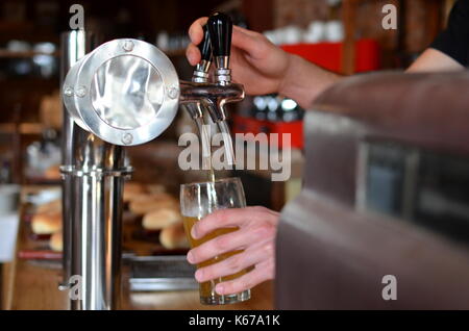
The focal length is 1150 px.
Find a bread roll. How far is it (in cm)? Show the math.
Location: (152, 203)
Edges: (129, 205), (176, 201)
Size in pixels = √((176 - 129)² + (205 - 201)²) = 47 px
Physical size ≈ 10.2 cm
Distance = focal length · physical size / size in pixels = 1150 · 10.2 / 47 = 249.6 cm
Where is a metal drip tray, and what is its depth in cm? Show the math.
Location: (162, 274)
Edges: (130, 273), (193, 275)
Size in pixels = √((193 - 130)² + (275 - 273)²) = 63 px
Physical size ≈ 10.1 cm
Distance = focal length · physical size / size in pixels = 1150 · 10.1 / 63 = 184.4 cm
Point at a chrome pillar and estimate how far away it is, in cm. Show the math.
Location: (90, 201)
Edges: (77, 30), (98, 309)
Size in pixels = √((98 - 77)² + (309 - 30)²) = 280 px
Physical size ≈ 35.6 cm
Distance = focal length · physical size / size in pixels = 1150 · 35.6 / 280 = 146.2 cm
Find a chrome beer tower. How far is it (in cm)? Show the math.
Location: (117, 122)
Edges: (71, 307), (215, 14)
Size in pixels = √((215 - 71)² + (307 - 14)²) = 326 px
Physical size ≈ 37.8 cm
Distance = focal length · physical size / size in pixels = 1150 · 37.8 / 326 = 133.3 cm
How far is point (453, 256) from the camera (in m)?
0.906
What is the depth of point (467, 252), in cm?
90.1
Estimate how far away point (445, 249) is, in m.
0.910
